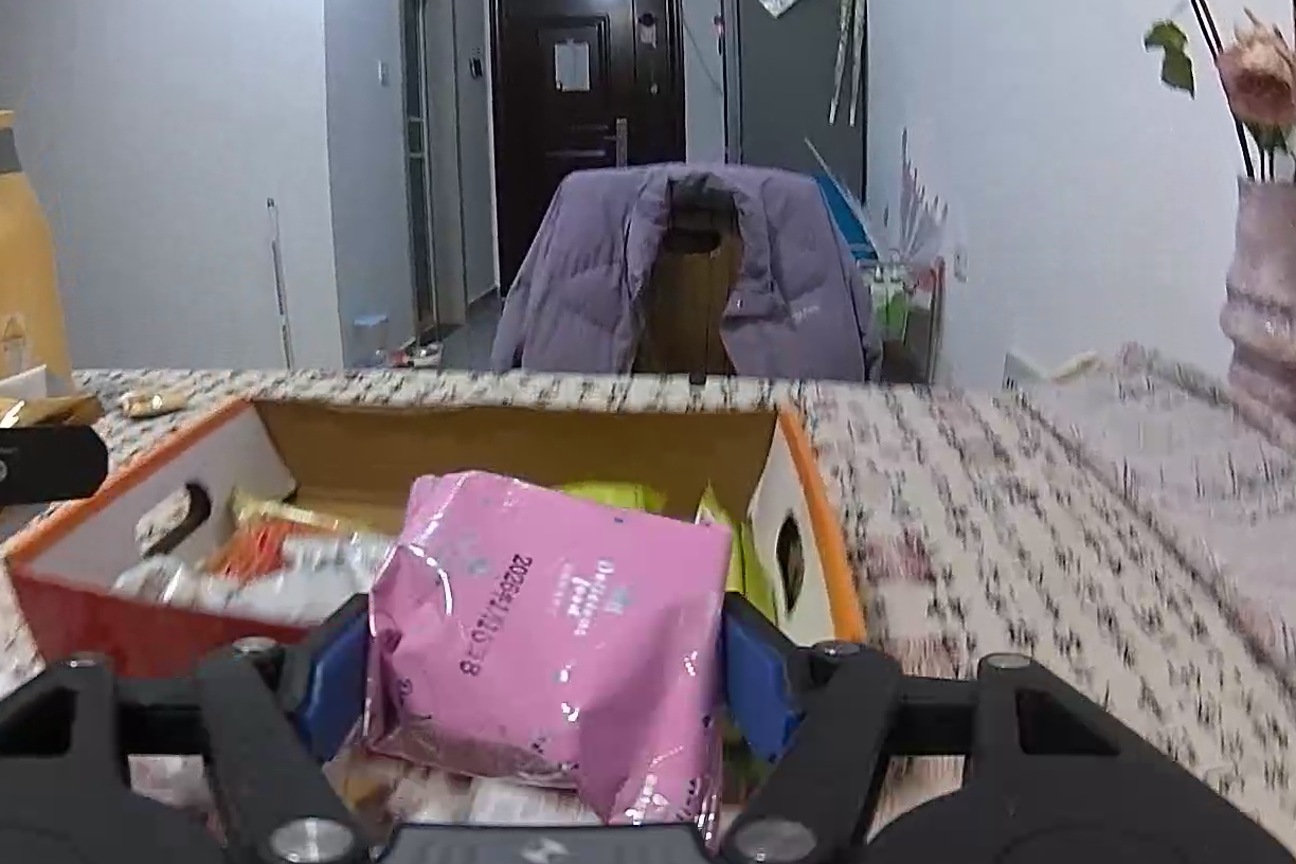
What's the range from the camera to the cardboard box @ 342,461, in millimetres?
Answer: 478 mm from the camera.
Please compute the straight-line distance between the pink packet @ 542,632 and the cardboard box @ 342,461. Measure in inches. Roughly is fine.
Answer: I'd say 15 in.
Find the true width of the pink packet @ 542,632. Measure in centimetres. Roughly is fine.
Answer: Looks like 6 cm.
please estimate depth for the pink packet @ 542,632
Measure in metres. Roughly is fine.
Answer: Roughly 0.13 m.
